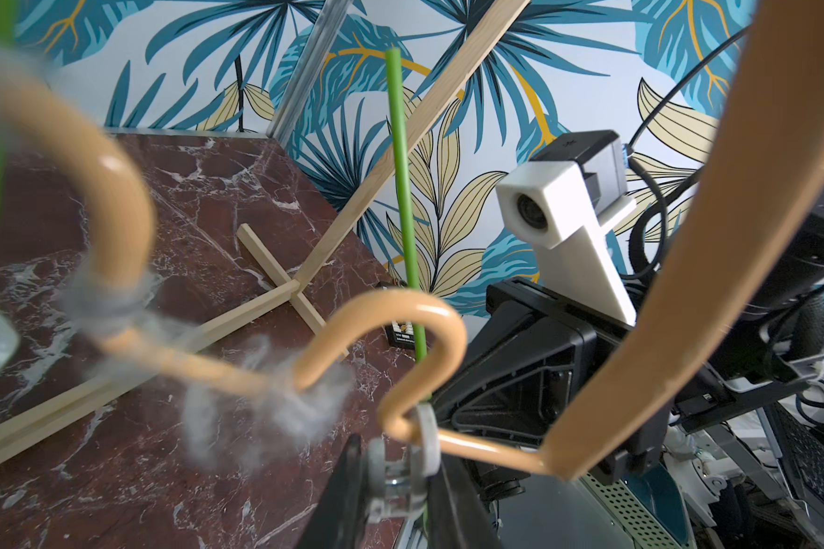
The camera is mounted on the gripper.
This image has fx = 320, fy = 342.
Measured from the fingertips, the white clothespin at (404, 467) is 14 mm away.
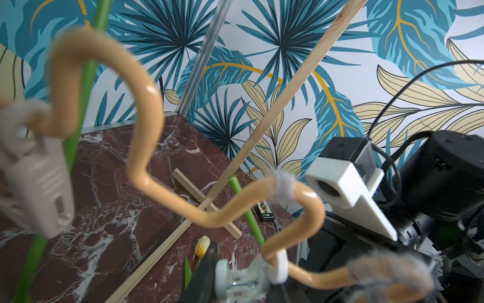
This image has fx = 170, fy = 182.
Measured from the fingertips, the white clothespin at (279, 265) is 28 mm away.
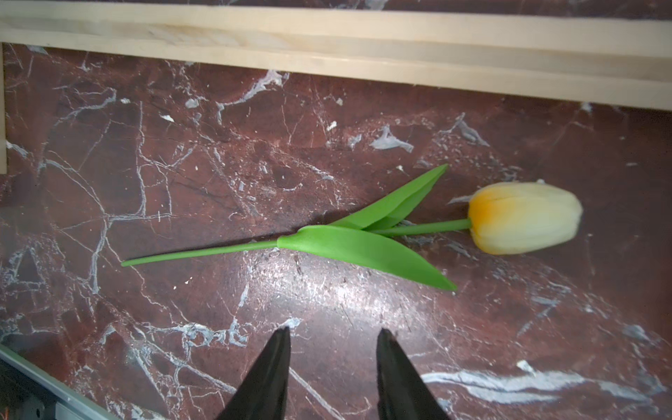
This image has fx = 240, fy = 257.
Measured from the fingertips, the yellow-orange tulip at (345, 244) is 60 mm away.
